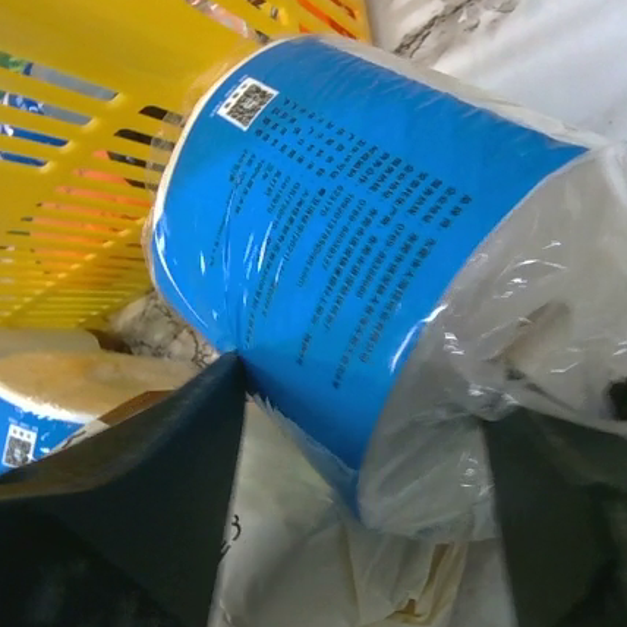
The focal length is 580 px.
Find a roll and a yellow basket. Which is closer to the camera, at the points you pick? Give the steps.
Roll: at (421, 255), depth ≈ 10.1 cm
Yellow basket: at (79, 46), depth ≈ 13.4 cm
Depths: 10.1 < 13.4
Answer: roll
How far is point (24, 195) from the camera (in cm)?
19.6
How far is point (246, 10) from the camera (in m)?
0.17
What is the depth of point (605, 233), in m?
0.11
